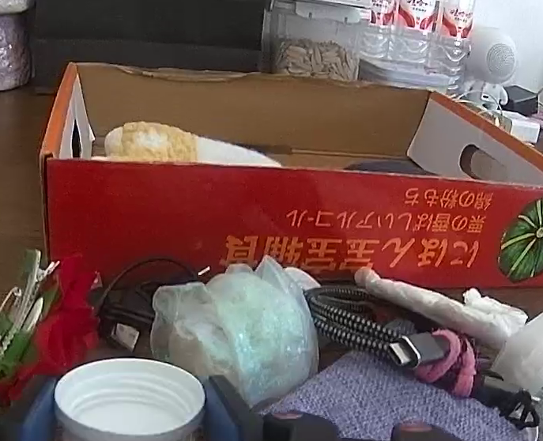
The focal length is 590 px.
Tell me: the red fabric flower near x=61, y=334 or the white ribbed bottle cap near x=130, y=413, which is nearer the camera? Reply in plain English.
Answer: Of the red fabric flower near x=61, y=334 and the white ribbed bottle cap near x=130, y=413, nearest the camera position is the white ribbed bottle cap.
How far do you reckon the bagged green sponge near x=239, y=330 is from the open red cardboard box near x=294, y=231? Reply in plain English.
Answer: Taking depth into account, the bagged green sponge near x=239, y=330 and the open red cardboard box near x=294, y=231 are 106 mm apart.
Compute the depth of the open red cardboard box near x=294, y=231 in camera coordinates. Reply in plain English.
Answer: The open red cardboard box near x=294, y=231 sits 298 mm from the camera.
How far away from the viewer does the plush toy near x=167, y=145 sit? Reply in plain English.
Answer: From the viewpoint of this photo, the plush toy near x=167, y=145 is 338 mm away.
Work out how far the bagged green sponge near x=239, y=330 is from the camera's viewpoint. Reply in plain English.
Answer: From where the picture was taken, the bagged green sponge near x=239, y=330 is about 200 mm away.
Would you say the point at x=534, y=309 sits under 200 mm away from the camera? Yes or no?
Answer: no
